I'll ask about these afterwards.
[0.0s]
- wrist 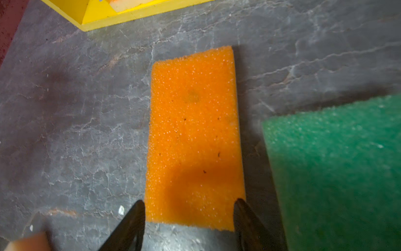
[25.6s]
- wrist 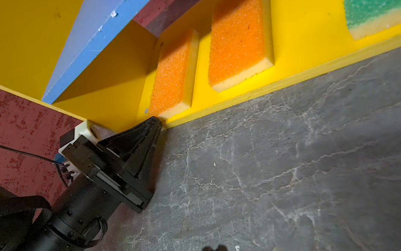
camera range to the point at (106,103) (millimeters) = 372
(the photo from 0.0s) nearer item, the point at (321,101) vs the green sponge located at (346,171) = green sponge located at (346,171)
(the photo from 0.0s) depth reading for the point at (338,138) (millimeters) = 94
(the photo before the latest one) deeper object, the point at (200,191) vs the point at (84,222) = point at (84,222)
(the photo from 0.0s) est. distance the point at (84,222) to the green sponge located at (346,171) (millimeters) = 215
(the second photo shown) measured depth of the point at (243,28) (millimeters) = 235
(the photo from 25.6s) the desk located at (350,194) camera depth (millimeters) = 148
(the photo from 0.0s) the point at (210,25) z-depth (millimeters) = 157
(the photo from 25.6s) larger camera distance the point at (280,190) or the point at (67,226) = point at (67,226)
